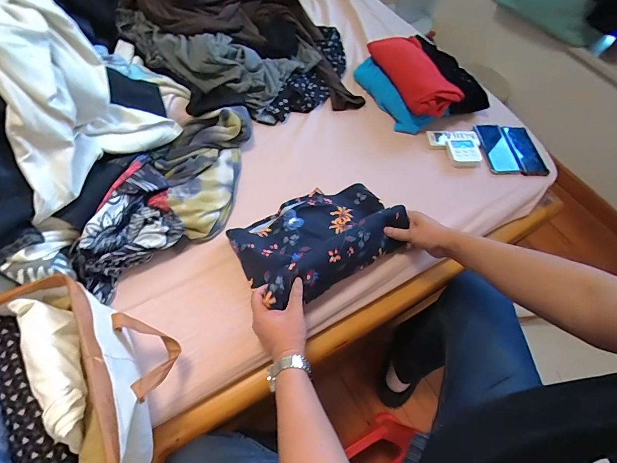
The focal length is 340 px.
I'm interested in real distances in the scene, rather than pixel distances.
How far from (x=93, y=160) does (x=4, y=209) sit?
159mm

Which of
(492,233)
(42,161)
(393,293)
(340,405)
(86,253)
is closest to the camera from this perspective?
(42,161)

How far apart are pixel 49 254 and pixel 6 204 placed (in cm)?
9.5

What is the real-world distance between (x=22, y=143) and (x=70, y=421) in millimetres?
401

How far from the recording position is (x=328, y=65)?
973 mm

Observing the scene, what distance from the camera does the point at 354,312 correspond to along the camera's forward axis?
691 mm

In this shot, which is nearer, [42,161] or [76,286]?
[76,286]

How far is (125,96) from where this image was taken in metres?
0.687

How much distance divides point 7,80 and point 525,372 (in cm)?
92.0

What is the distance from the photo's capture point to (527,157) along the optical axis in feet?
2.863

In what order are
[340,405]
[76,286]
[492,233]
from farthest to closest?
1. [340,405]
2. [492,233]
3. [76,286]

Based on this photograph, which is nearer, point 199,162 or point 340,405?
point 199,162

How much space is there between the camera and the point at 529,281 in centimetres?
48.5

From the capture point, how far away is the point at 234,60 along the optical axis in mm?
822

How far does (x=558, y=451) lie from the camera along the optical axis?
0.276m

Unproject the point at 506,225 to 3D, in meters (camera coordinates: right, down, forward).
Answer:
(0.479, -0.014, 0.826)

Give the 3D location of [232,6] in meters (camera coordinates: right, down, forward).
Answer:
(-0.208, -0.612, 0.931)

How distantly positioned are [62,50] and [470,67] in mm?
1737

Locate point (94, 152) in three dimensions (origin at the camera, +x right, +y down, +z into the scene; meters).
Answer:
(-0.390, -0.143, 0.622)

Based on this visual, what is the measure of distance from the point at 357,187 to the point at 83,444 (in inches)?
25.53

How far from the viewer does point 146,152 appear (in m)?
0.730

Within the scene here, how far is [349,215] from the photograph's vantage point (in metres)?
0.744

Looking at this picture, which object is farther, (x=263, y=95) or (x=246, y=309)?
(x=263, y=95)
